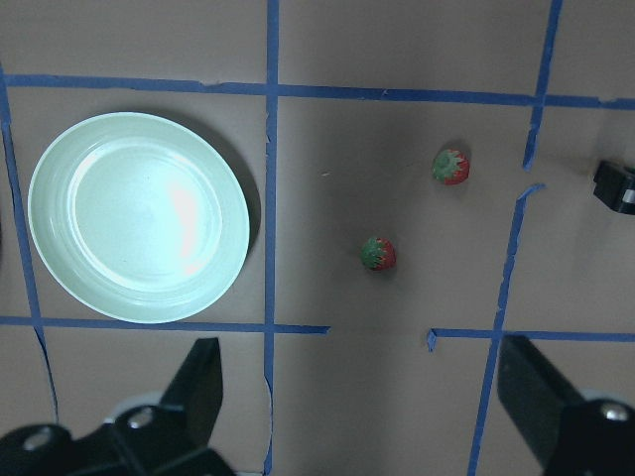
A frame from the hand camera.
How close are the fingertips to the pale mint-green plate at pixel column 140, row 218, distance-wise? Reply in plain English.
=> The separation between the fingertips and the pale mint-green plate measures 0.337 m.
